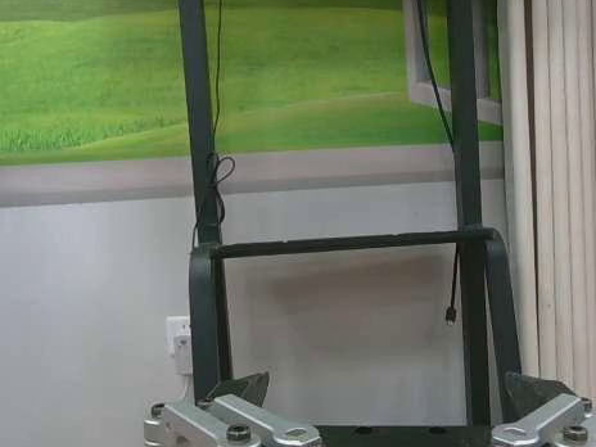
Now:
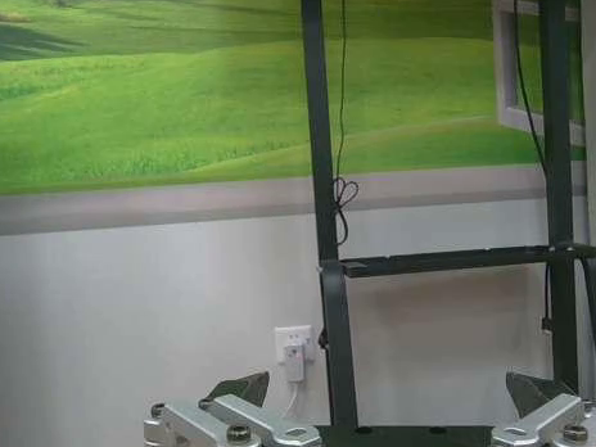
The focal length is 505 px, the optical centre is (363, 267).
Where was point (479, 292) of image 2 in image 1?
[389, 281]
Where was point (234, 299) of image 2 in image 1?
[122, 286]
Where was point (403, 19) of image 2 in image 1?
out of view
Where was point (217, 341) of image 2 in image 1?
[104, 330]
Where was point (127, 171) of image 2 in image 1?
[4, 147]
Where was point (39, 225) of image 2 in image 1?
out of view
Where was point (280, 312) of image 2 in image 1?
[172, 301]
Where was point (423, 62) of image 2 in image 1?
[325, 33]
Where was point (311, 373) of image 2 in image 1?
hidden
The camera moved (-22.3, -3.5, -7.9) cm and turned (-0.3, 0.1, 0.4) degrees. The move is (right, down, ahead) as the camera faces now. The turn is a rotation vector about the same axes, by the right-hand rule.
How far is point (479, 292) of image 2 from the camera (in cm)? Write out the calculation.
In image 1: (389, 281)
Lens distortion: small
With the camera's turn undone = (389, 281) rotated by (0.3, -0.1, -0.4) degrees = (388, 278)
Parallax in x = 388 - 479 = -91 px
Pixels from centre = 388 - 363 = 25 px
Depth = (focal length · move right - pixels from centre · move ahead) / parallax = (505 · (-22.3) - 25 · (-7.9)) / (-91) = (-11261.5 - (-197.5)) / (-91) = -11064 / (-91) = 121.6 cm
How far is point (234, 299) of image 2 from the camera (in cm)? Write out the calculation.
In image 1: (122, 286)
Lens distortion: small
With the camera's turn undone = (122, 286) rotated by (0.3, -0.1, -0.4) degrees = (121, 285)
Parallax in x = 121 - 234 = -113 px
Pixels from centre = 121 - 363 = -242 px
Depth = (focal length · move right - pixels from centre · move ahead) / parallax = (505 · (-22.3) - (-242) · (-7.9)) / (-113) = (-11261.5 - 1911.8) / (-113) = -13173.3 / (-113) = 116.6 cm
